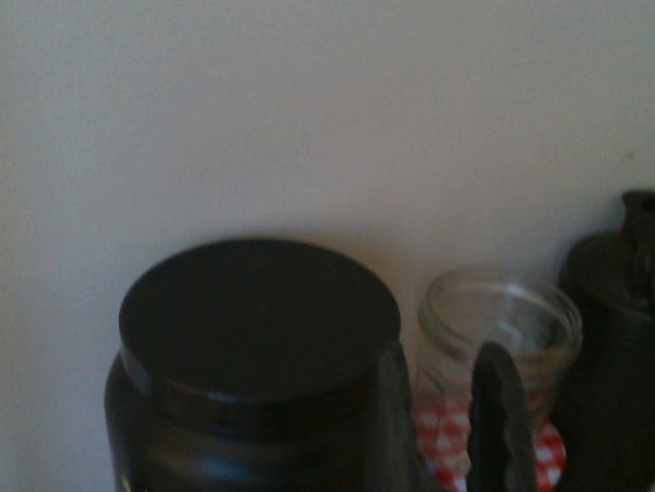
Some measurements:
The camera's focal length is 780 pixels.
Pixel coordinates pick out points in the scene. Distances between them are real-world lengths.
range the point at (488,17) to the point at (634,477) - 27 cm
less depth (the point at (634,477) vs the point at (114,117)) - the point at (114,117)
the point at (201,83) z-depth - 33 cm
the point at (211,469) depth (from camera) - 30 cm
